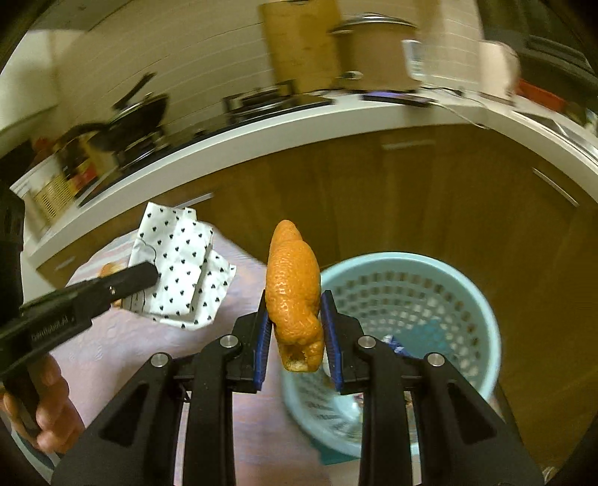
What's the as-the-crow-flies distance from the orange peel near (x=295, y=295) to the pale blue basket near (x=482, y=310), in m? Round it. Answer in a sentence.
The orange peel near (x=295, y=295) and the pale blue basket near (x=482, y=310) sit about 0.26m from each other.
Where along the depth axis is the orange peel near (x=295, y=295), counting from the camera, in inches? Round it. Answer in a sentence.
The range from the camera to the orange peel near (x=295, y=295) is 4in.
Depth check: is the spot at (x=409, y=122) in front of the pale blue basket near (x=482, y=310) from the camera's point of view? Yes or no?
no
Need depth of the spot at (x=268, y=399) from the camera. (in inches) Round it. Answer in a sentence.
From the lens, the spot at (x=268, y=399) is about 7in away.
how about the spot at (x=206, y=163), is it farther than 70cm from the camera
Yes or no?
no
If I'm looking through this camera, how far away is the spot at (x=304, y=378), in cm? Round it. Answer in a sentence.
The spot at (x=304, y=378) appears at a camera distance of 25cm.
